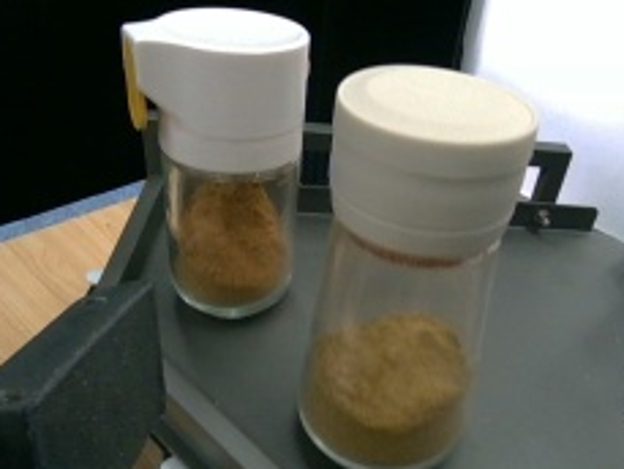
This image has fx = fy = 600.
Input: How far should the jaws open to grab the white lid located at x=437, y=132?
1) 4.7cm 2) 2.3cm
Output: 1
